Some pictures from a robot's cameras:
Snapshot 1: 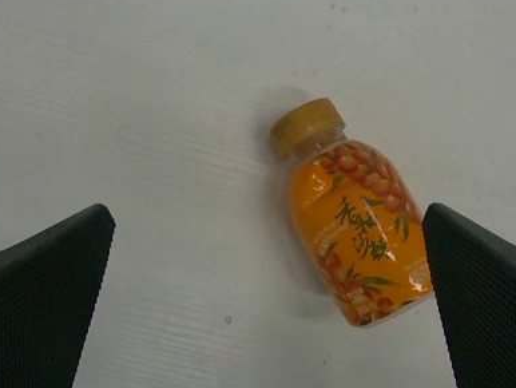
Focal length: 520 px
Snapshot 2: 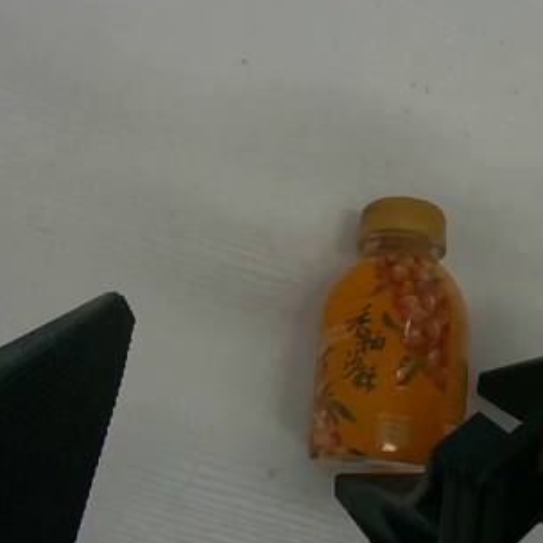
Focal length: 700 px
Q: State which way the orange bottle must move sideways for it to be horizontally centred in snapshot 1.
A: Left
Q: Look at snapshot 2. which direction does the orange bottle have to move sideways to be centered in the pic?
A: Left
